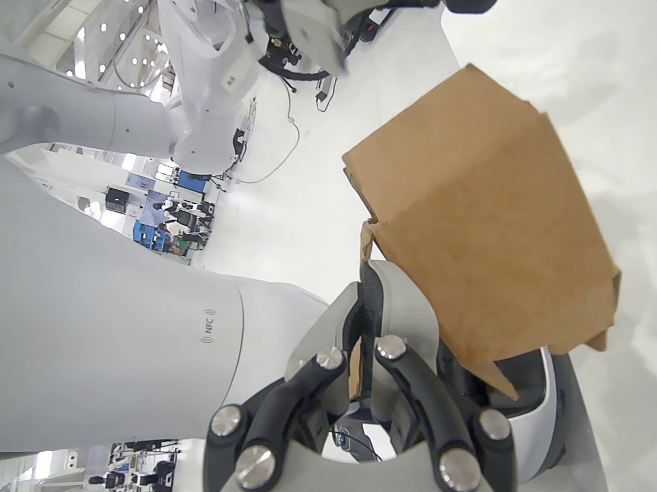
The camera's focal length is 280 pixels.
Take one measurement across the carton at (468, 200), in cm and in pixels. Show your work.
Physical size ≈ 14.8 cm
Edge pixels: (403, 111), (576, 347)
Size in pixels = √((576 − 403)² + (347 − 111)²) = 293 px
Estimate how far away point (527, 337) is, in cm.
12.4
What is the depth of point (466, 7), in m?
0.164
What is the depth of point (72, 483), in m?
3.983
